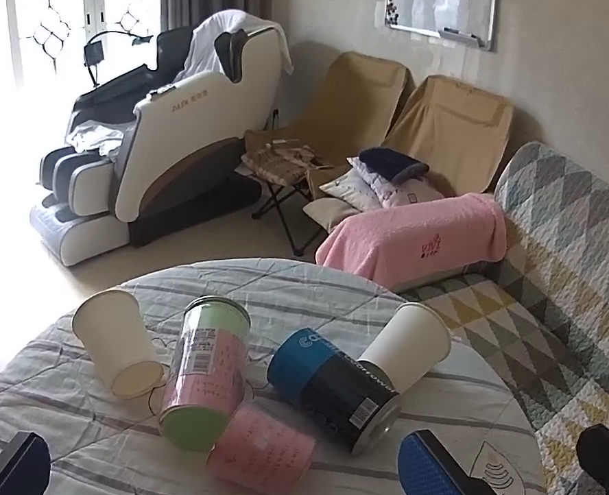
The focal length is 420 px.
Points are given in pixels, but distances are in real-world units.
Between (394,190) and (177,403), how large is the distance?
1.260 m

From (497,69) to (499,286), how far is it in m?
0.802

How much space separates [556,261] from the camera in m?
1.109

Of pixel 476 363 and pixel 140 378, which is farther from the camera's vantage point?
pixel 476 363

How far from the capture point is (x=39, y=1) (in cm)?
193.0

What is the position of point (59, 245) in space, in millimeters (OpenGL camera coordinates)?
(-1036, 38, -1592)

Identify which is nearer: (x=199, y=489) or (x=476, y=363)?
(x=199, y=489)

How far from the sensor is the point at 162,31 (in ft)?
7.265

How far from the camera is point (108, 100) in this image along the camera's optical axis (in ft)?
6.329

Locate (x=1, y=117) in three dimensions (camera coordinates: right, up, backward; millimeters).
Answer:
(-1936, 967, -2203)

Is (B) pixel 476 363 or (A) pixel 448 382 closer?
(A) pixel 448 382

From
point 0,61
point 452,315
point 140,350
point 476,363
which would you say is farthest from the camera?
point 0,61

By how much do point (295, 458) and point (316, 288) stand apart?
273 mm

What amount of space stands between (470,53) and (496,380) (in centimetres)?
145.0

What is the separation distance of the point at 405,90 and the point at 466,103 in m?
0.376

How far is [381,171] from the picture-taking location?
4.836 ft

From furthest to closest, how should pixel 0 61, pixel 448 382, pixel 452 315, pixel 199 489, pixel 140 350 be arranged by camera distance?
pixel 0 61 → pixel 452 315 → pixel 448 382 → pixel 140 350 → pixel 199 489

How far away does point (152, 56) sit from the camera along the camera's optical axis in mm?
2141

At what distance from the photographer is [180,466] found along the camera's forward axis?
299mm

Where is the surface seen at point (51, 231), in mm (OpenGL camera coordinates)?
(-1105, 104, -1636)

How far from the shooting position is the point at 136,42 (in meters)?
1.970

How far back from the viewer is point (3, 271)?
1.590m

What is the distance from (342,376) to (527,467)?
0.721 feet
